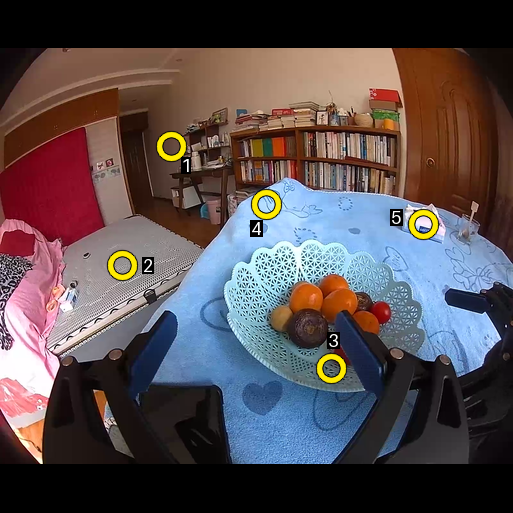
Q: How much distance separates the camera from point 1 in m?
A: 3.220 m
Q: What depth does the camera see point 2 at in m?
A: 1.025 m
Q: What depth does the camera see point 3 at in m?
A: 0.157 m
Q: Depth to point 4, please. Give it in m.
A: 0.426 m
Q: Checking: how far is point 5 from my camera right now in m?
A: 0.346 m
